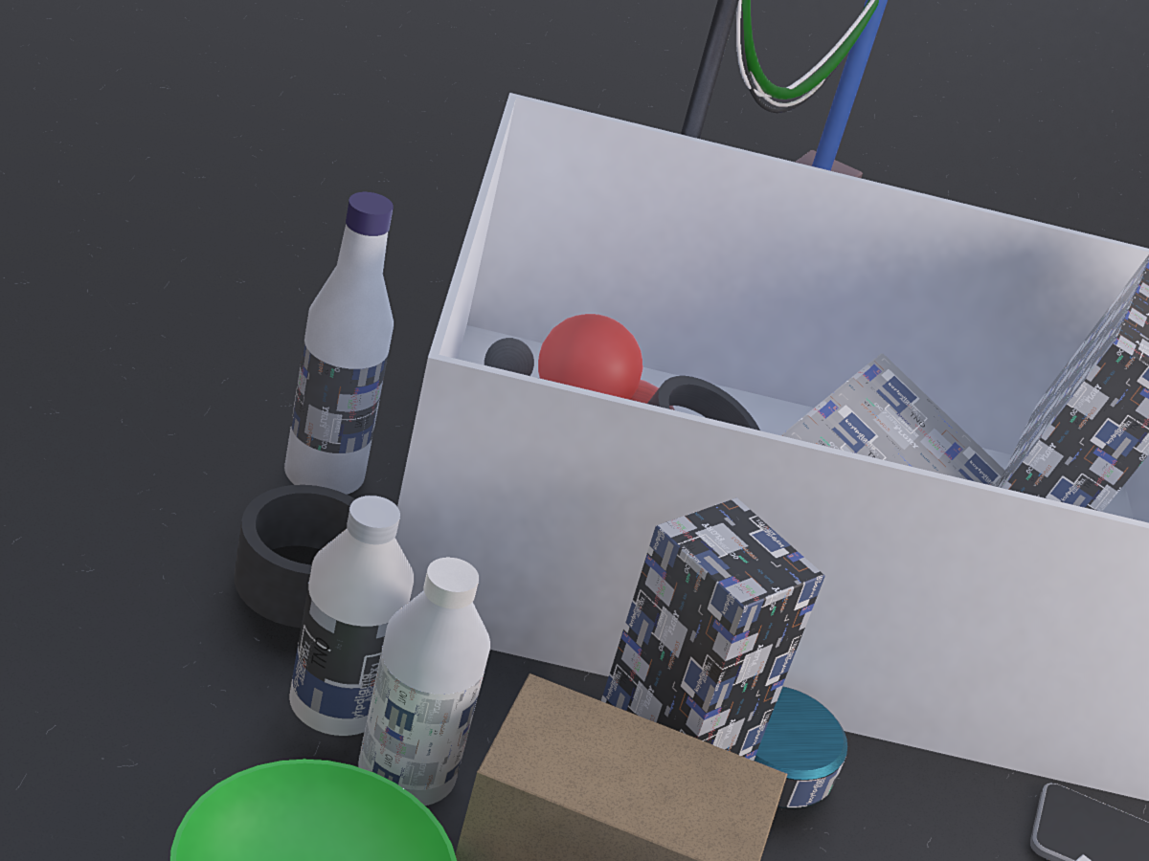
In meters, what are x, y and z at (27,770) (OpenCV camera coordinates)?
(-0.321, 0.200, 1.064)

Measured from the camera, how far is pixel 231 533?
1.27 meters

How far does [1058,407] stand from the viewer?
1290 mm

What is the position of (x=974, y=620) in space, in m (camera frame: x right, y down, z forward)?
(0.261, 0.124, 1.181)

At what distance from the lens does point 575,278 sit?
1519 mm

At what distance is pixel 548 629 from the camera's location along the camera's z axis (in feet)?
4.00

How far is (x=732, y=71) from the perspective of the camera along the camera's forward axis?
2135mm

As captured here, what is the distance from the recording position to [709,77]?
147.8 centimetres

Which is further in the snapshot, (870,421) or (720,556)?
(870,421)

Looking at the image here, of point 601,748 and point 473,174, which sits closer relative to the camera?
point 601,748

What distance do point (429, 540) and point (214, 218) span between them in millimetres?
548

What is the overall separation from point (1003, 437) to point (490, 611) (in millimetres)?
565

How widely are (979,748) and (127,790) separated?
1.866ft

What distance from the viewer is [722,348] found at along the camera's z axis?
154.4 centimetres

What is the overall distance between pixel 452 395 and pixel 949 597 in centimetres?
34.7

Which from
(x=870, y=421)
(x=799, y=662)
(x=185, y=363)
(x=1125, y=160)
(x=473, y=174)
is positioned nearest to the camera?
(x=799, y=662)

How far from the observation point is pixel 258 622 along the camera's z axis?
3.961 ft
